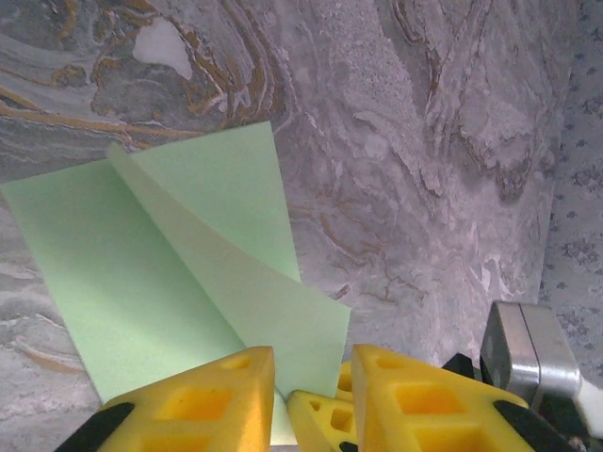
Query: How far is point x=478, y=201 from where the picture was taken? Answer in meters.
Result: Depth: 0.345 m.
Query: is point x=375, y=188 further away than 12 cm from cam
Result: yes
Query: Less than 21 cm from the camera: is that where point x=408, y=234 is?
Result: no
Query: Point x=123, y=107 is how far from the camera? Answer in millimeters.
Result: Roughly 124 mm.
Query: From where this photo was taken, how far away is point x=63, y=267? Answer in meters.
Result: Estimated at 0.117 m.
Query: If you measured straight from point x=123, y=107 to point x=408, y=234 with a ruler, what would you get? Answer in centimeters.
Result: Roughly 19.8 cm in a straight line.
